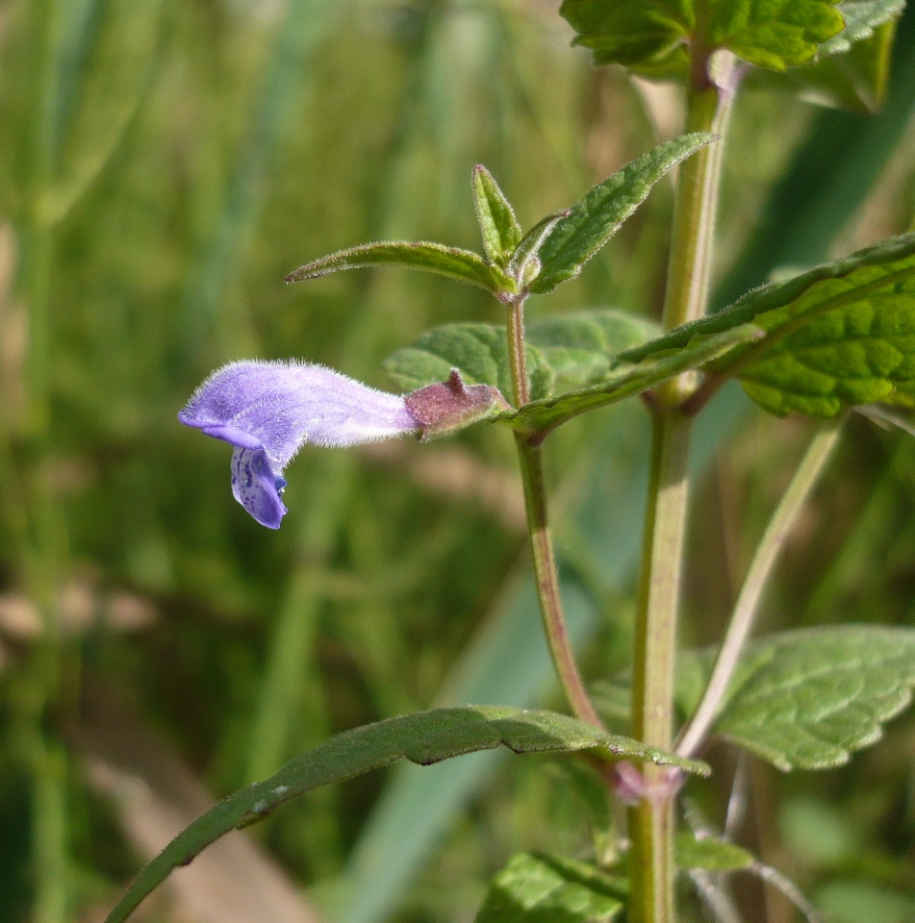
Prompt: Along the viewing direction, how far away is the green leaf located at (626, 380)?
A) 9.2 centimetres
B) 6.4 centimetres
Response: A)

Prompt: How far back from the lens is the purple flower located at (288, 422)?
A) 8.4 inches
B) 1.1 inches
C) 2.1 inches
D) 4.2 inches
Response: D)

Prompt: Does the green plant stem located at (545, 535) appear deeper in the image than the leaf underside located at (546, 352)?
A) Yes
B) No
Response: B)

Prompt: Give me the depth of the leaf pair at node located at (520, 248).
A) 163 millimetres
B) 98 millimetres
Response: B)

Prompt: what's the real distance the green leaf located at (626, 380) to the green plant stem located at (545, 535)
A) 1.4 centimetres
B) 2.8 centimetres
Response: A)

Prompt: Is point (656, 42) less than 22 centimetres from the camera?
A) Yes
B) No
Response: A)

